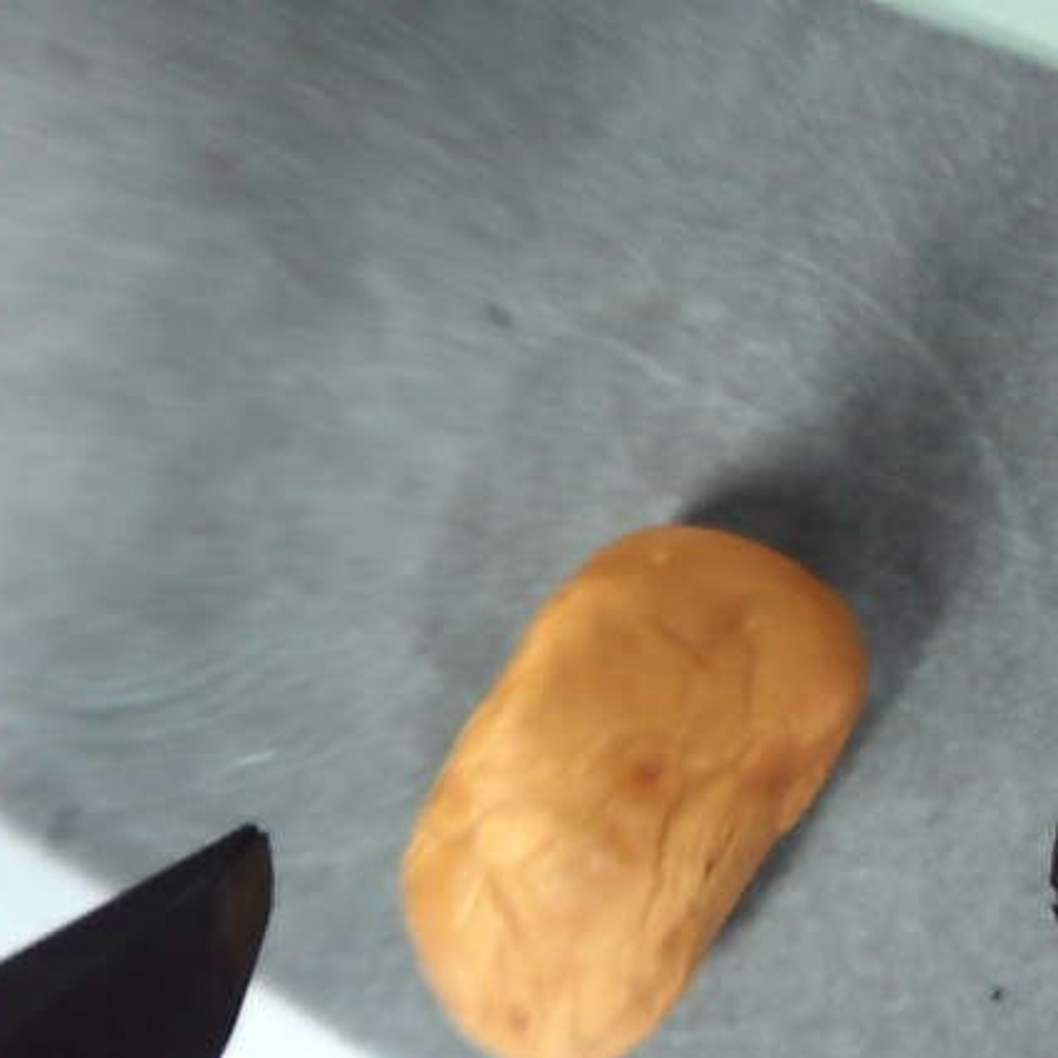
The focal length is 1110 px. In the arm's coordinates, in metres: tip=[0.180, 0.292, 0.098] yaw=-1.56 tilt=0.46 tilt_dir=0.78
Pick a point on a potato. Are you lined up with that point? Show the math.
Potato: pixel (638, 789)
Spot straight below the gripper: (734, 804)
Gap right in the image ≈ -0.013 m
Gap up in the image ≈ 0.001 m
Image right, in the arm's axes = (cos(yaw), sin(yaw)) = (cos(-1.56), sin(-1.56)) = (0.011, -1.000)
Image up, in the arm's axes = (-sin(yaw), cos(yaw)) = (1.000, 0.011)
Move = gap right × image right + gap up × image up = -0.013 × (0.011, -1.000) + 0.001 × (1.000, 0.011) = (0.001, 0.013) m
Goal = tip + move = (0.180, 0.292) + (0.001, 0.013) = (0.181, 0.305) m
Length of the move = √(0.001² + 0.013²) = 0.013 m
Lined up (within 0.02 m)? 0.013 < 0.02, so yes
